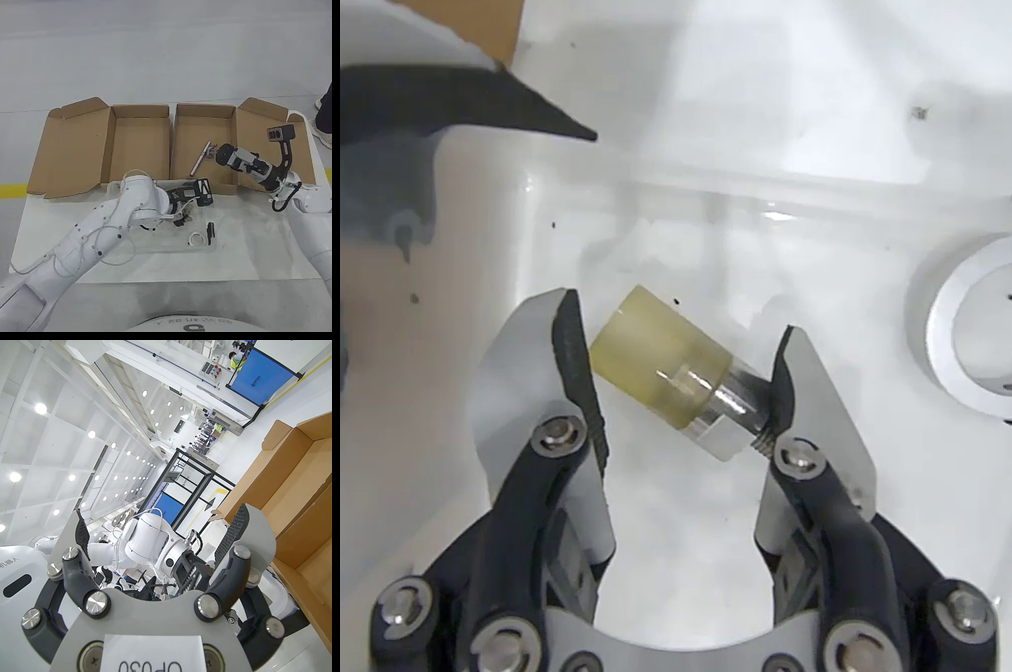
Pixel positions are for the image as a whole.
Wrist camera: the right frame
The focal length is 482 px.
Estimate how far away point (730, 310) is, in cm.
14.5
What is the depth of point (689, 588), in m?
0.167
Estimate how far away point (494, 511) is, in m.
0.079
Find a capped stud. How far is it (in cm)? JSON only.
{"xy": [674, 384], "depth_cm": 11.6}
